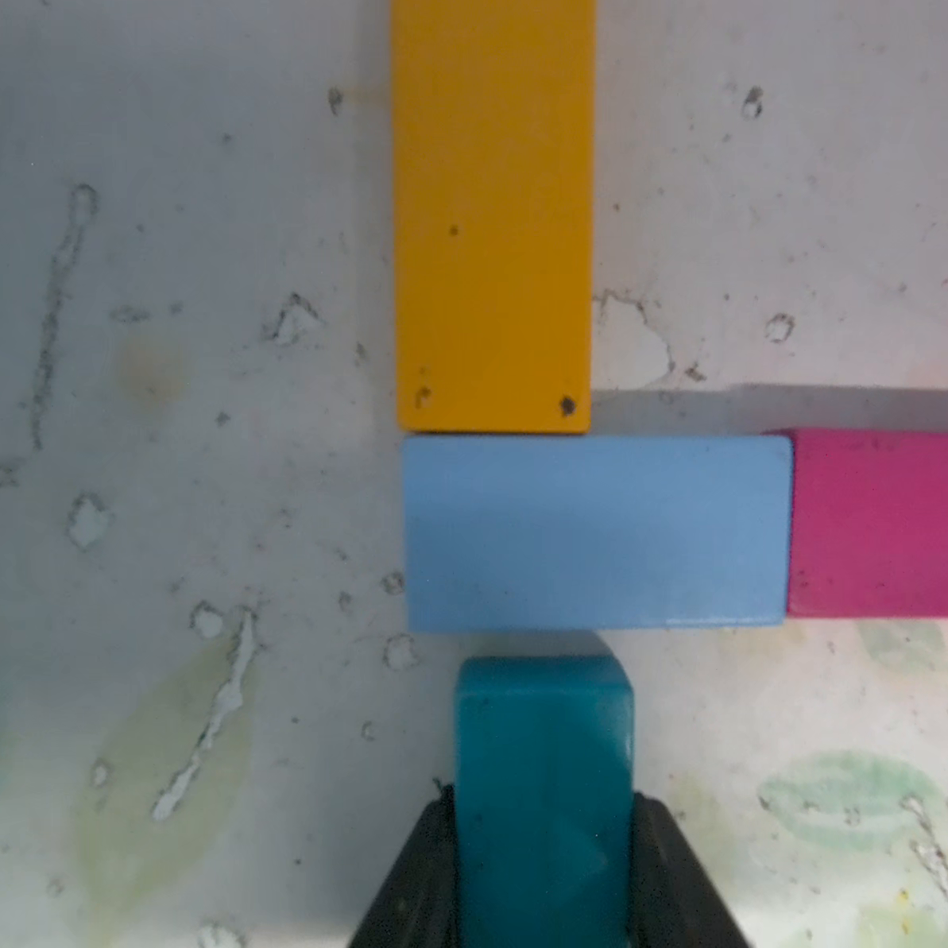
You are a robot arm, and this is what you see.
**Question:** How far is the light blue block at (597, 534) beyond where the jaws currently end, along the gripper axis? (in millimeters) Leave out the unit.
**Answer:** 6

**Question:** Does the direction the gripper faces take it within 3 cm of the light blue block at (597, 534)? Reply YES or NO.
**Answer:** NO

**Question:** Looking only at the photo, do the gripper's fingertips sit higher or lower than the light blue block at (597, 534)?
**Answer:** lower

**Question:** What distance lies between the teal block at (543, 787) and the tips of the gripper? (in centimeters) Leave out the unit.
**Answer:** 1.6

